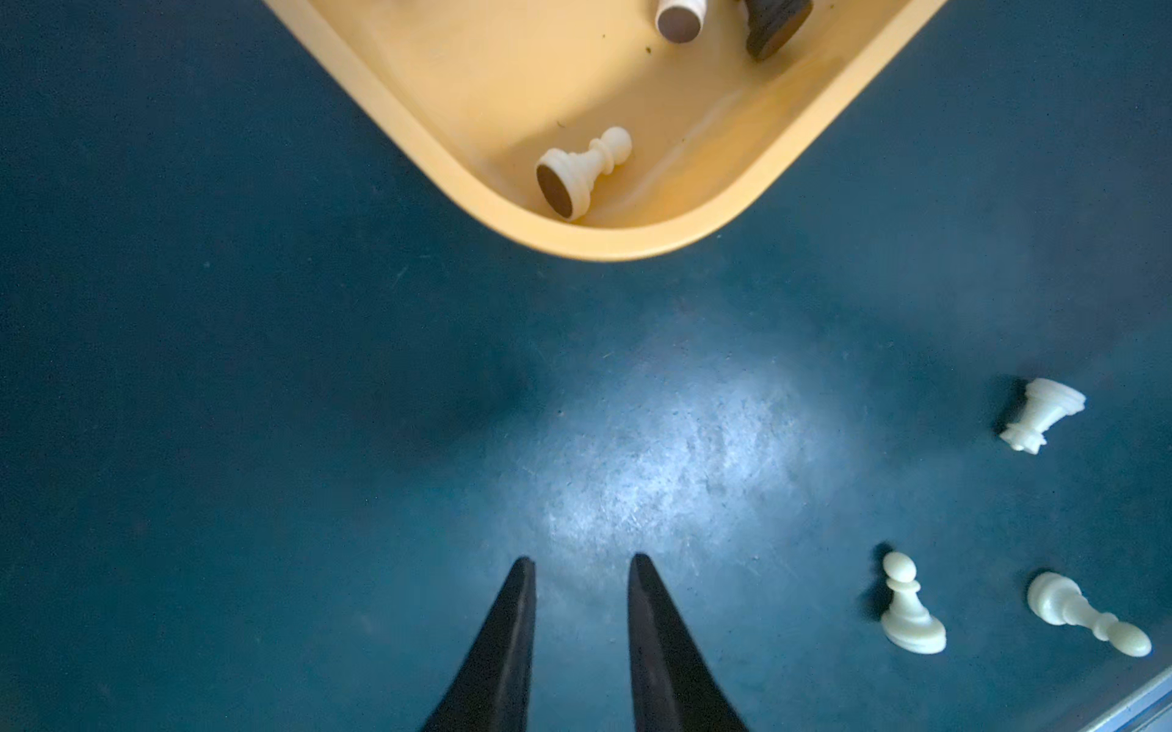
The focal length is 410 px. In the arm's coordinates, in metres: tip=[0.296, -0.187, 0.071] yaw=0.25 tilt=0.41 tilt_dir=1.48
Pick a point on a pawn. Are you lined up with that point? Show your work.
Pawn: at (913, 629)
Spot straight below the gripper: (558, 485)
Gap right in the image ≈ 0.143 m
Gap up in the image ≈ -0.060 m
Image right, in the arm's axes = (cos(yaw), sin(yaw)) = (cos(0.25), sin(0.25)) = (0.969, 0.247)
Image up, in the arm's axes = (-sin(yaw), cos(yaw)) = (-0.247, 0.969)
Move = gap right * image right + gap up * image up = 0.143 * (0.969, 0.247) + (-0.060) * (-0.247, 0.969) = (0.153, -0.023) m
New position = tip + move = (0.296, -0.187) + (0.153, -0.023) = (0.449, -0.210) m
Distance to move = sqrt(0.153^2 + (-0.023)^2) = 0.155 m
Lined up (within 0.02 m)? 0.155 >= 0.02, so no
